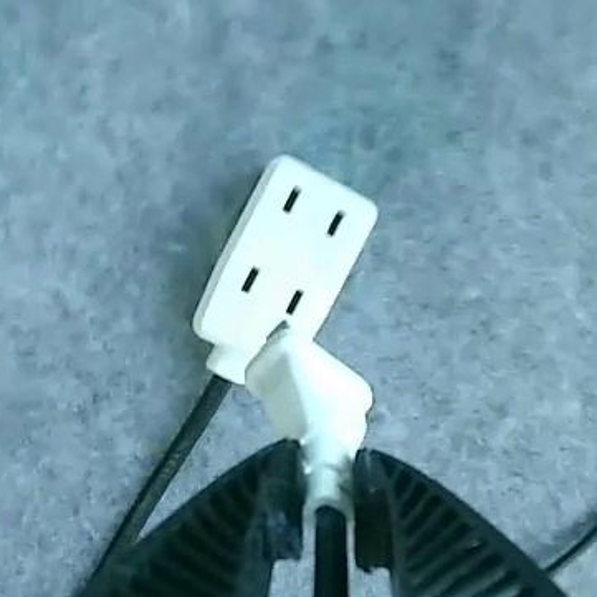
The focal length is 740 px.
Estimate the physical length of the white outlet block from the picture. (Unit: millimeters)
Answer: 55 millimetres
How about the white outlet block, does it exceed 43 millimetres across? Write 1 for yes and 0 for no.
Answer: 0
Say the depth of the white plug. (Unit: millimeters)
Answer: 136 millimetres
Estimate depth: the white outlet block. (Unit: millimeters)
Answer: 180 millimetres
